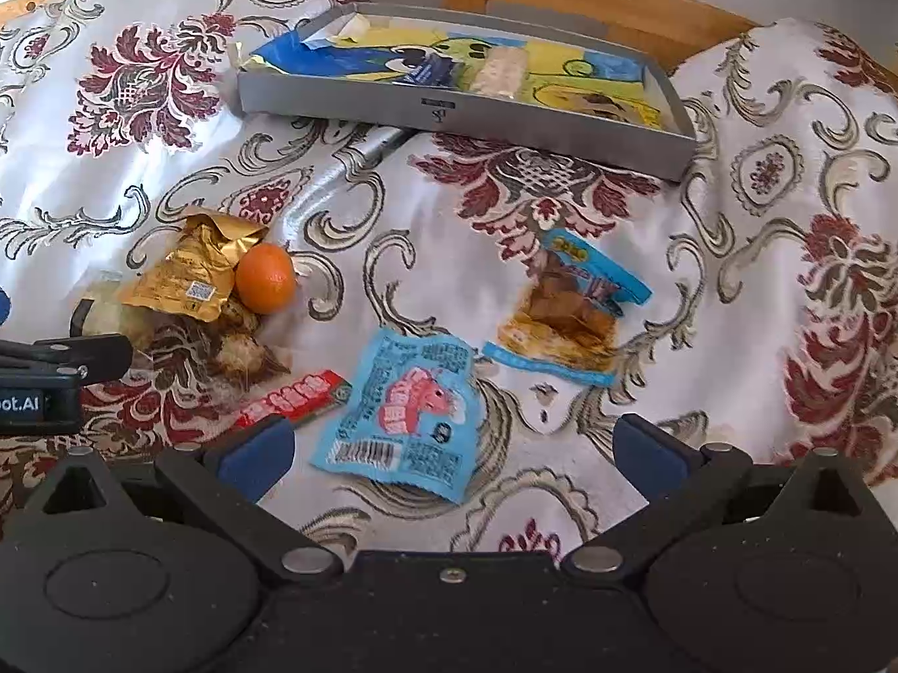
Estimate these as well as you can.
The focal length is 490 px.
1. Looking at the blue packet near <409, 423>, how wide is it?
approx. 6.2 centimetres
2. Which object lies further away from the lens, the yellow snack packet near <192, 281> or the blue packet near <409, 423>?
the yellow snack packet
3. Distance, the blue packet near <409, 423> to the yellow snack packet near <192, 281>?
approx. 14.1 centimetres
